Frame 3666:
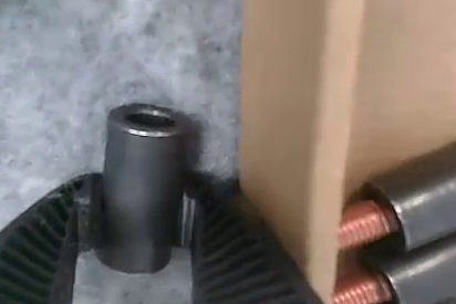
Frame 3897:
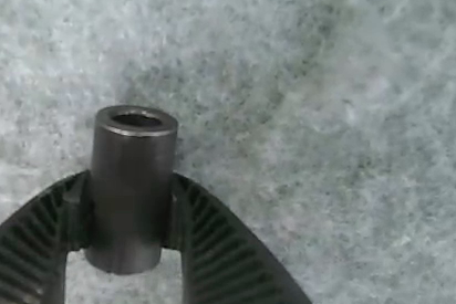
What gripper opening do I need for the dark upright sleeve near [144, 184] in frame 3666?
18 millimeters.
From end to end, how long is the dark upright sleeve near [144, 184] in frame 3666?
39 millimeters.
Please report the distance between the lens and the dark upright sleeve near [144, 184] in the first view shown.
109 millimeters.
